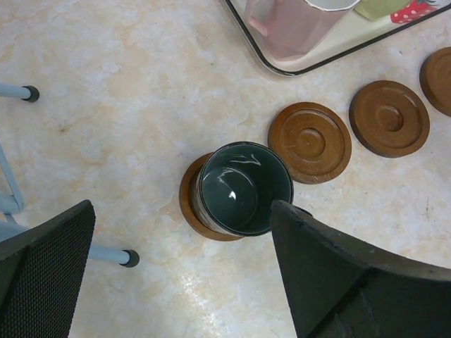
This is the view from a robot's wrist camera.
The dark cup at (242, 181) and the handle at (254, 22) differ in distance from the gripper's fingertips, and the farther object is the handle.
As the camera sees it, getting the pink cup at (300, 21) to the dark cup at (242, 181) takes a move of 5.9 centimetres left, 18.0 centimetres down and 3.3 centimetres forward.
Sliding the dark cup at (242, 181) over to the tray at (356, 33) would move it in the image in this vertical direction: up.
